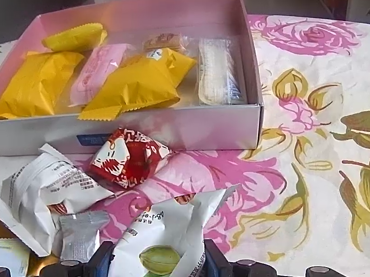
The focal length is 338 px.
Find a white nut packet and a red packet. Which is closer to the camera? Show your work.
White nut packet: pixel (167, 262), depth ≈ 11.8 cm
Red packet: pixel (130, 158), depth ≈ 23.2 cm
Compare the depths: 11.8 < 23.2
Answer: white nut packet
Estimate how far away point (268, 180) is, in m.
0.236
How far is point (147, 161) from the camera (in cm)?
22.5
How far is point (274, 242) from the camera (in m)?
0.208
